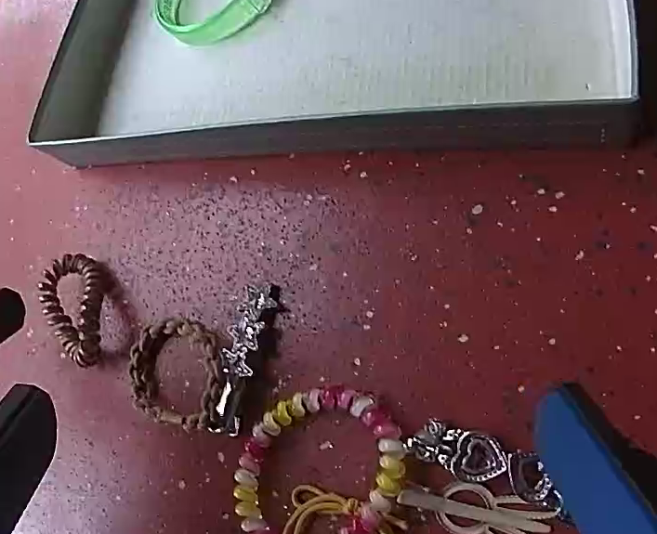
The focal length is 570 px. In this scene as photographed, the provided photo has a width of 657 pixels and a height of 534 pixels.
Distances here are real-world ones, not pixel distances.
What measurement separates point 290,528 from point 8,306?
0.142 metres

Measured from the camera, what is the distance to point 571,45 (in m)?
0.201

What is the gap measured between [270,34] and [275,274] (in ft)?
0.398

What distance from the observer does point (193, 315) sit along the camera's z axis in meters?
0.247

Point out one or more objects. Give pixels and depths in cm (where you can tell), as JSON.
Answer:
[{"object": "braided band", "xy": [176, 373]}, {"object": "shallow grey tray", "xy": [336, 132], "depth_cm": 21.2}, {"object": "pink-and-yellow bead bracelet", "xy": [319, 472]}, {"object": "silver heart clip", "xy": [482, 457], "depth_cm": 18.0}, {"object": "star clip", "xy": [249, 336], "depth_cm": 22.3}]

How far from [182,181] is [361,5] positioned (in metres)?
0.120

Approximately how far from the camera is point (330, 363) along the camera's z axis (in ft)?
0.707

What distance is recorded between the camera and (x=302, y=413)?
20.9 cm

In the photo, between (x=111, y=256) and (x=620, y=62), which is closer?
(x=620, y=62)

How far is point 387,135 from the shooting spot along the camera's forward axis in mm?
209

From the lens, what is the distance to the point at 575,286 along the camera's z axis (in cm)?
18.5

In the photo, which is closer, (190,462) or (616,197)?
(616,197)

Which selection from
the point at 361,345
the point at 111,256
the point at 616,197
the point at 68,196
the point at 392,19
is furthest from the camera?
the point at 68,196

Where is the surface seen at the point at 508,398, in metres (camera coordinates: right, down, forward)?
(0.062, 0.045, 0.186)

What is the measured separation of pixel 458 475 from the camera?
0.593 feet

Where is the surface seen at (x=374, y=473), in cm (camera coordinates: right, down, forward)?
(1.7, 7.5, 19.8)

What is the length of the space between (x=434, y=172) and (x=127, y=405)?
17.2cm

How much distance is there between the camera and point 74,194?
30.3 cm
